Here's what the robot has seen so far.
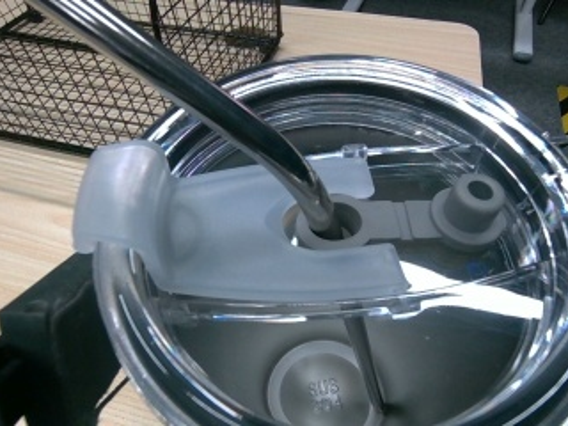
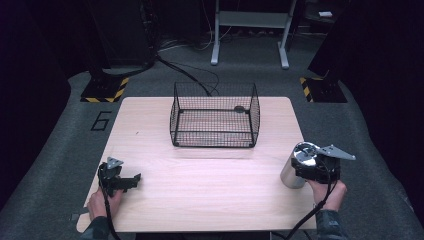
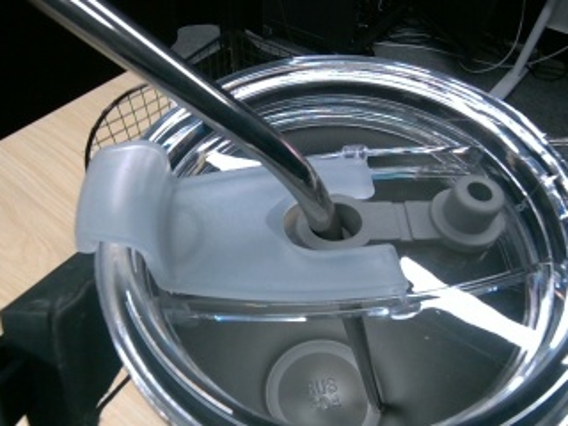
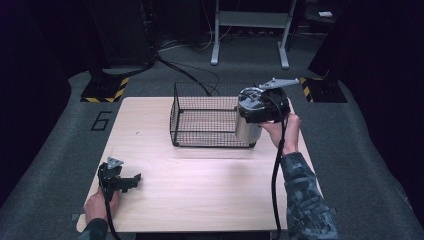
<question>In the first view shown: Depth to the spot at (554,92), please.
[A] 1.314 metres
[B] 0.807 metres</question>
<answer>A</answer>
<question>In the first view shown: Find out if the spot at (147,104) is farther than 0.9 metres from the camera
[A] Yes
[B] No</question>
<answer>B</answer>
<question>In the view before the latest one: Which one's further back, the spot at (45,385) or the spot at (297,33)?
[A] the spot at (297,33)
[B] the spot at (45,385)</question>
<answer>A</answer>
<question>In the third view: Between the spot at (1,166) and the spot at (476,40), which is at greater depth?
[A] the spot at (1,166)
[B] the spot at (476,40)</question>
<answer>B</answer>
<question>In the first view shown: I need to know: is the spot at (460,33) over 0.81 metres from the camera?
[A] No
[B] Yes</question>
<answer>A</answer>
